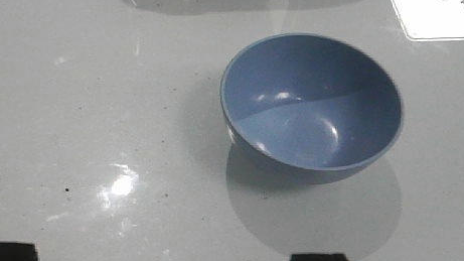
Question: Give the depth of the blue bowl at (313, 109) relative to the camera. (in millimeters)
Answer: Roughly 425 mm.

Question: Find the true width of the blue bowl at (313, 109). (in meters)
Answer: Approximately 0.132 m.

